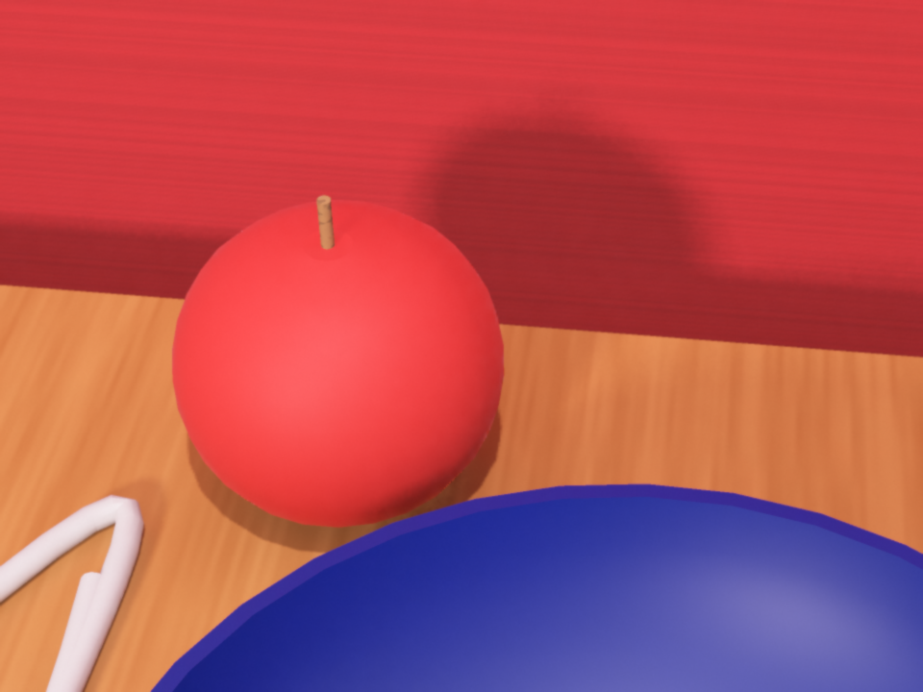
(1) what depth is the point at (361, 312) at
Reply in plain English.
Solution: That's 31.6cm.
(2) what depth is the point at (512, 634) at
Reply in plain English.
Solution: That's 30.6cm.
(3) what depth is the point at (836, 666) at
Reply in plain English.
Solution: That's 29.9cm.
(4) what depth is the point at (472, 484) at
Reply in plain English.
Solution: That's 35.9cm.
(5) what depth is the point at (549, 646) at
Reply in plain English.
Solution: That's 30.7cm.
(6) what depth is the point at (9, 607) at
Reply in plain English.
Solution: That's 33.9cm.
